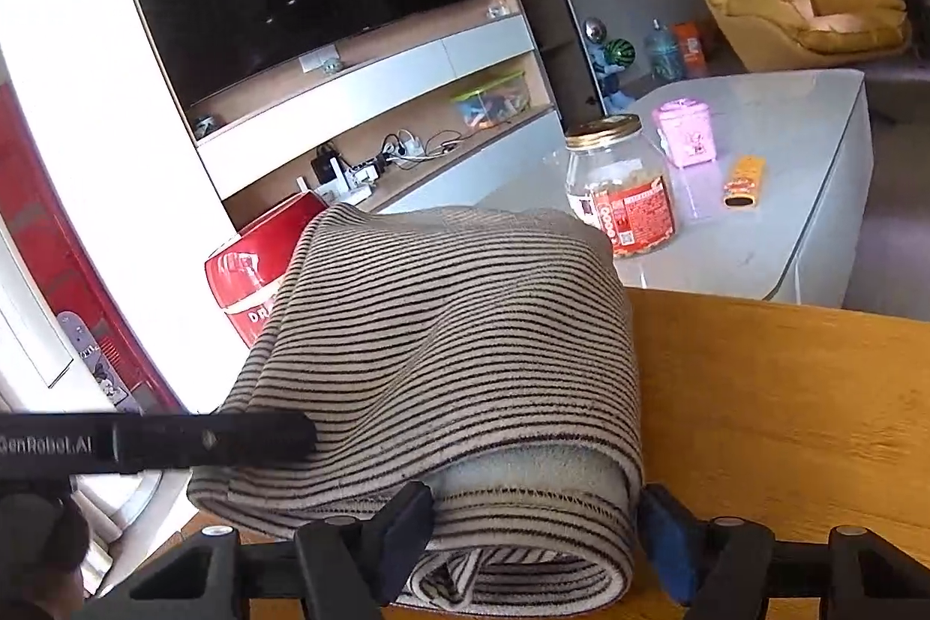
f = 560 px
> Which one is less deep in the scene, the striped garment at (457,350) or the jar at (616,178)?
striped garment
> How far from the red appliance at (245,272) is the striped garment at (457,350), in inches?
30.4
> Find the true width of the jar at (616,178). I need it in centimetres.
11.2
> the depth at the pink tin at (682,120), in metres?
0.752
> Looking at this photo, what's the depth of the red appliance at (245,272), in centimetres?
79.7
